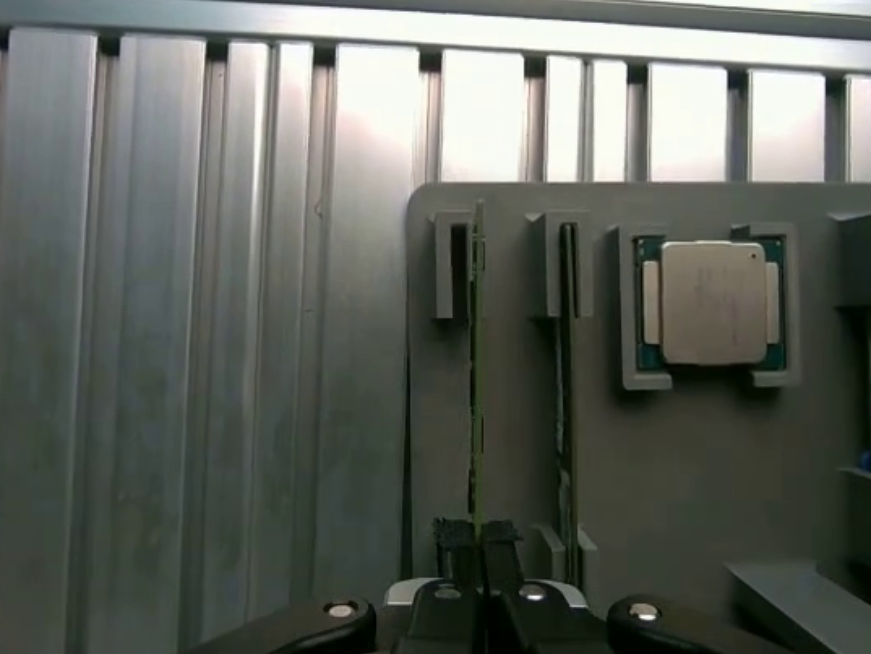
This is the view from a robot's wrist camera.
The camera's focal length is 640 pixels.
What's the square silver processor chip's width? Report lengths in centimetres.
About 3.7 cm
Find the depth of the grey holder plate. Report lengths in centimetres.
About 23.1 cm
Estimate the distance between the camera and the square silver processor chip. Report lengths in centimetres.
About 21.9 cm
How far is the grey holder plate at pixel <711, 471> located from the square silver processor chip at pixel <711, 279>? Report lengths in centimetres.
About 7.0 cm
